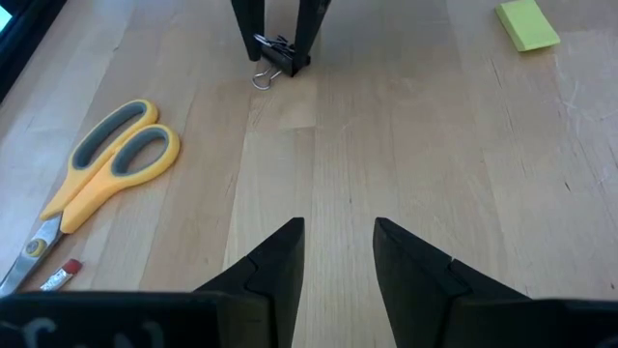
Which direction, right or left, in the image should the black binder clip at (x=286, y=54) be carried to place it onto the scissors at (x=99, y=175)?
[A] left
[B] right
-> A
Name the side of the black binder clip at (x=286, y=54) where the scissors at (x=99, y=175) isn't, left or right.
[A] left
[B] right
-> B
